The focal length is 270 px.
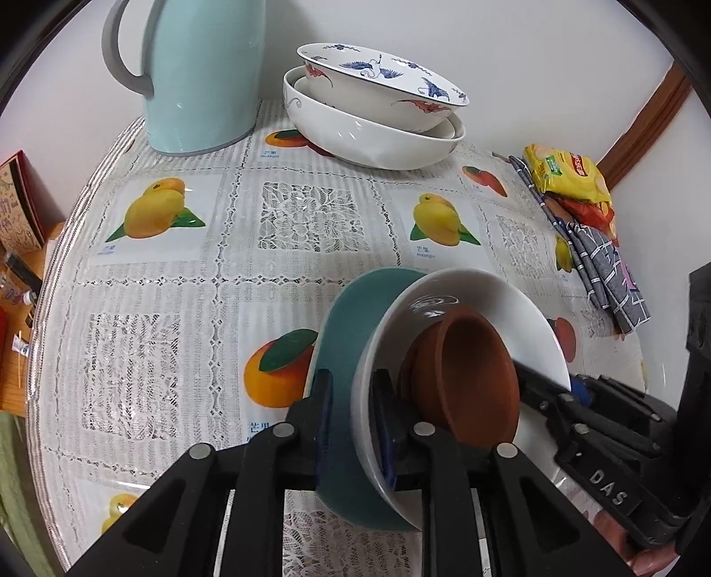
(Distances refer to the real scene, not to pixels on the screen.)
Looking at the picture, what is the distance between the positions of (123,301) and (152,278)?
1.02 inches

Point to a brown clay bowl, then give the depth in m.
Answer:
(467,377), 0.123 m

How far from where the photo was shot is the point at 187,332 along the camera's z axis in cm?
14.1

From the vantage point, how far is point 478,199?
0.281 m

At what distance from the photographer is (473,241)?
241mm

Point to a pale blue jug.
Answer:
(200,76)

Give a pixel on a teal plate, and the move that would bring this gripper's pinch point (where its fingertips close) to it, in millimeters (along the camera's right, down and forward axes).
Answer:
[346,319], offset (-2, -30, 1)

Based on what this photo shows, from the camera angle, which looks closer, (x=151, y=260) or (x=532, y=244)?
(x=151, y=260)

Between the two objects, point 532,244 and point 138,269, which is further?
point 532,244

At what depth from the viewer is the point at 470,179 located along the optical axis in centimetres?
29.9

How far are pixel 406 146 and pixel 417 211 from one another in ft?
0.199

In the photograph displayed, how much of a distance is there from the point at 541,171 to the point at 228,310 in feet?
1.628

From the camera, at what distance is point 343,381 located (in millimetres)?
119

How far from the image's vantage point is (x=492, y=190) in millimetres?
310

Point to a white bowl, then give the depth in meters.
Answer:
(489,301), 0.131 meters

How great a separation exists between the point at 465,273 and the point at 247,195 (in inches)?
6.74

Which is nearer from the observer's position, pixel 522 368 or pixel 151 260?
pixel 522 368

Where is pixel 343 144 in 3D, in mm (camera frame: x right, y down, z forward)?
(-6, -136, 197)

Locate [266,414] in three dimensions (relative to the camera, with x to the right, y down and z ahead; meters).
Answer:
(-0.046, 0.058, 0.137)

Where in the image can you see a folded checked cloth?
(600,266)

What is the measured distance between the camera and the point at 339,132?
0.185 meters

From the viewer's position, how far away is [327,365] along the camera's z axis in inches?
4.74
